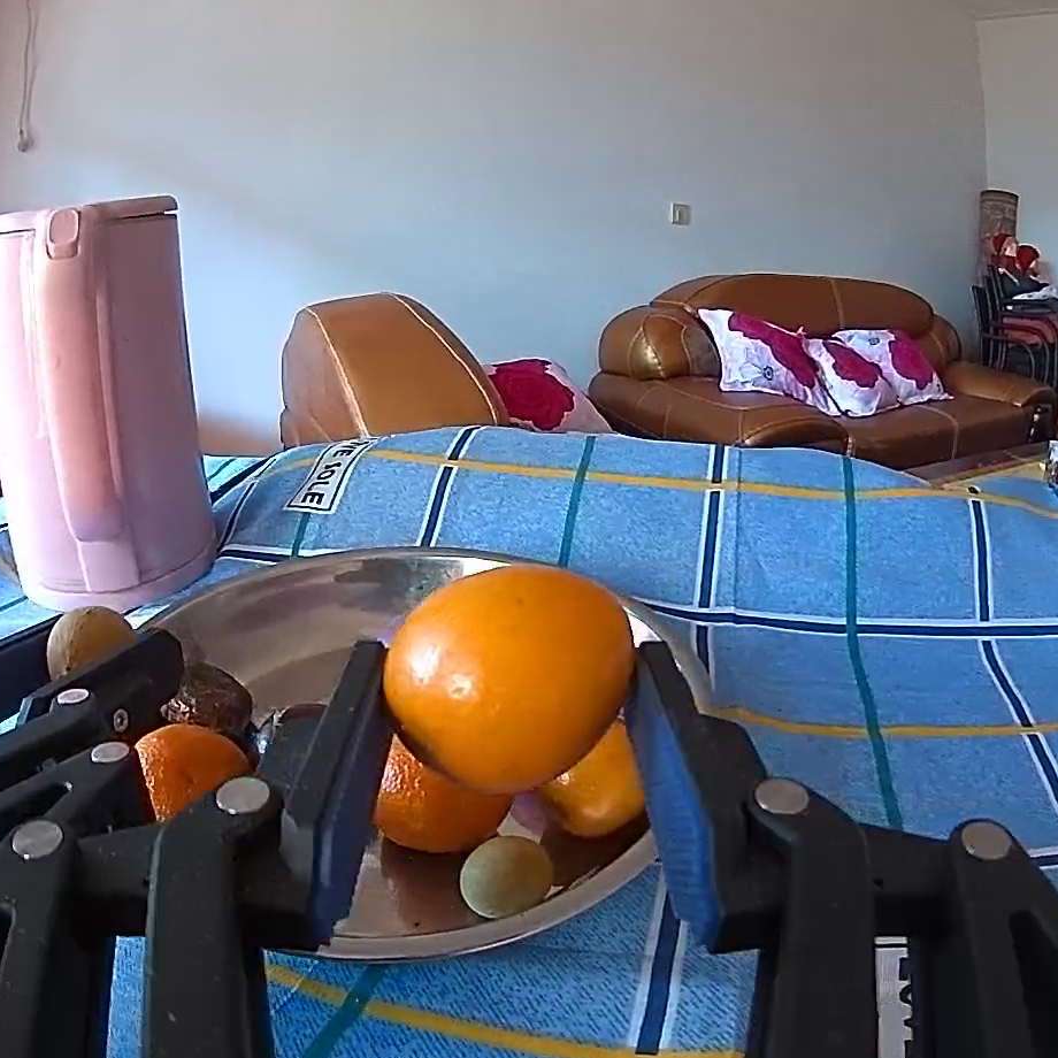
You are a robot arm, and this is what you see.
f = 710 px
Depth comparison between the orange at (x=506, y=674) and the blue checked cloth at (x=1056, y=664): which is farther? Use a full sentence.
Comparing the blue checked cloth at (x=1056, y=664) and the orange at (x=506, y=674), the more distant object is the blue checked cloth.
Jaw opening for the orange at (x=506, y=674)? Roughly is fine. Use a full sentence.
In reality, the orange at (x=506, y=674) is 3 cm wide.
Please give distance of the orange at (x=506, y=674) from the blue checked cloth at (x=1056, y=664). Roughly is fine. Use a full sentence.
The direct distance between the orange at (x=506, y=674) and the blue checked cloth at (x=1056, y=664) works out to 34 cm.
